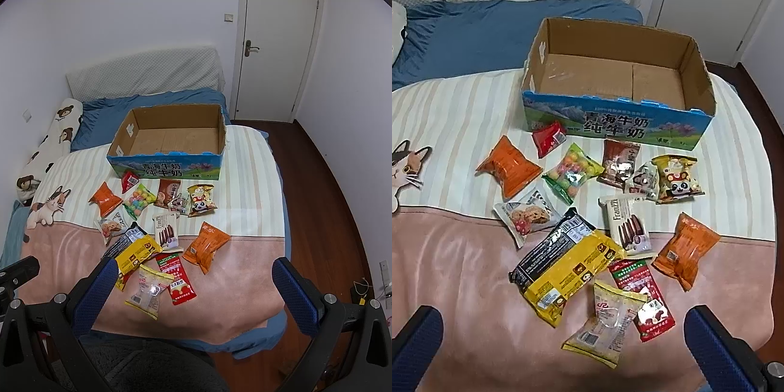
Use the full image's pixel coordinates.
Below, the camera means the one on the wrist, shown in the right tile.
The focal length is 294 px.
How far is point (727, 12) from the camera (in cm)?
145.6
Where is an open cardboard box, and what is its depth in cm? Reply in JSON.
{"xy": [609, 124], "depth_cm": 46.7}
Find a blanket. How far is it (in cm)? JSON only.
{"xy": [428, 279], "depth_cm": 43.1}
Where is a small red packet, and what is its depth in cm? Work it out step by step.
Pixel: (548, 137)
Edge pixels: (535, 145), (565, 133)
Span in the image = sqrt((565 - 535)^2 + (145 - 133)^2) = 32 px
Physical span ≈ 5.6 cm
Depth = focal length * physical span / span in the image = 294 * 5.6 / 32 = 51.4 cm
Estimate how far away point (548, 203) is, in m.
0.48
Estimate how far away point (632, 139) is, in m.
0.50
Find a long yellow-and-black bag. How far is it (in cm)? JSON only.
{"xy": [566, 265], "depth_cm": 43.9}
